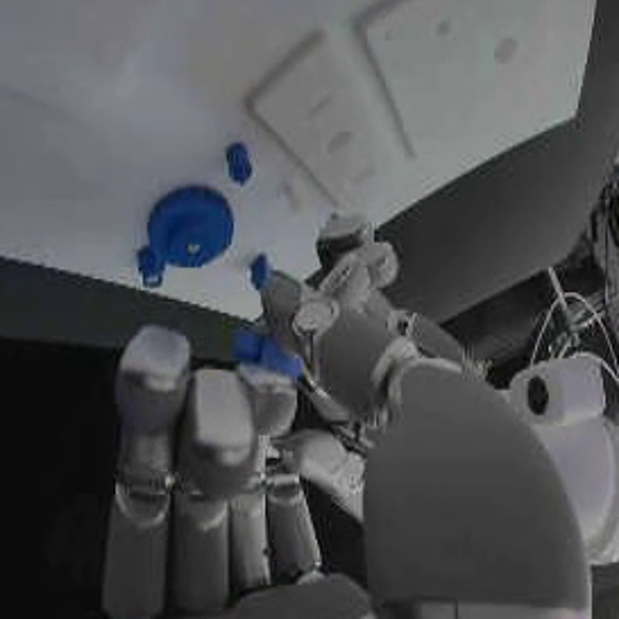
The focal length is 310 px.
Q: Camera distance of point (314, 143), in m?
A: 0.190 metres
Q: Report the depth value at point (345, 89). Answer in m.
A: 0.165 metres
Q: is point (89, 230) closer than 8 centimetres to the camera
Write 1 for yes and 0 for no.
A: 0
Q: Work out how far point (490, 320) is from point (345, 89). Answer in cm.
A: 137.3 centimetres
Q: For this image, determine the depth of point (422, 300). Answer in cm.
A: 50.8 centimetres
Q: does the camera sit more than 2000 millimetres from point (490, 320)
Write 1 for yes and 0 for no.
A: 0
